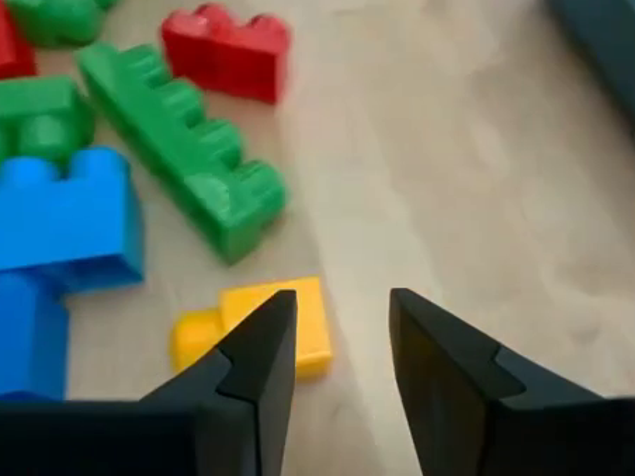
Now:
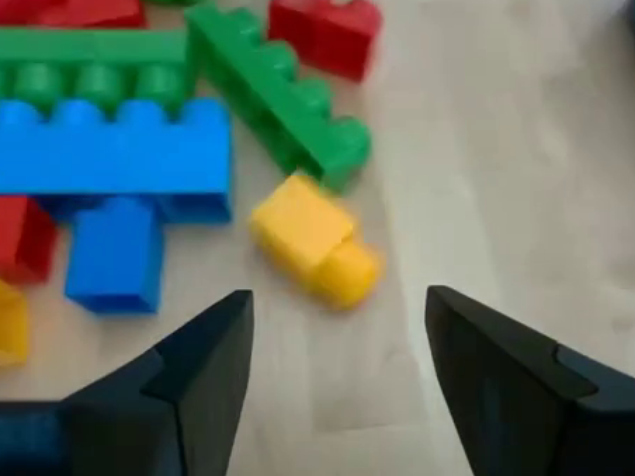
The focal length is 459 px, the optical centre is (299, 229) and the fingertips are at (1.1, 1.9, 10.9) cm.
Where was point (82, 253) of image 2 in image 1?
out of view
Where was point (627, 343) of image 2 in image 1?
[591, 355]
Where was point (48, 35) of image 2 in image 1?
out of view
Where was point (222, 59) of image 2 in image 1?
[114, 101]
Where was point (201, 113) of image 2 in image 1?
[93, 164]
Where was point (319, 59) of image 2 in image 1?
[225, 87]
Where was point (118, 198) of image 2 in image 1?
out of view
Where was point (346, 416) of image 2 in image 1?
out of view
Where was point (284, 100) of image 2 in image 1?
[183, 150]
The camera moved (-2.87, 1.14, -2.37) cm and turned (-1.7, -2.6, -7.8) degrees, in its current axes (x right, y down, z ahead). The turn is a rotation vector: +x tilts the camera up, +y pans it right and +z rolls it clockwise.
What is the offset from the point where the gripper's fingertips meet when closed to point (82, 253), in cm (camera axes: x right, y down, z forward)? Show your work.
Match in image 1: out of view, so can't triangulate
Estimated depth ≈ 19.4 cm
Right of the camera = (x − centre x) × depth / focal length = (82 − 299) × 19.4 / 459 = -9.2 cm
Down from the camera = (y − centre y) × depth / focal length = (253 − 229) × 19.4 / 459 = 1.0 cm
Offset = (right, down, depth) − fingertips = (-9.2, 1.0, 19.4) − (1.1, 1.9, 10.9) = (-10.3, -0.9, 8.5) cm
Would closing now pinch that exact spot? no
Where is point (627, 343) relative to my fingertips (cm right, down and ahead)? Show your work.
Match in image 1: (591, 355)
Lens distortion: small
Corrected for the turn = (591, 355) rotated by (1.7, 2.6, 7.8) degrees = (599, 385)
Shift in y = 385 − 343 = 42 px
Pixels from centre = 385 − 229 = 156 px
Depth = (focal length × move down − pixels from centre × move ahead) / shift = (459 × 1.14 − 156 × (-2.37)) / 42 = (523.26 − (-369.72)) / 42 = 892.98 / 42 = 21.3 cm
Right of the camera ≈ 15.4 cm
Down from the camera ≈ 5.4 cm
Offset = (right, down, depth) − fingertips = (15.4, 5.4, 21.3) − (1.1, 1.9, 10.9) = (14.3, 3.5, 10.4) cm
Would closing now pinch that exact spot? no
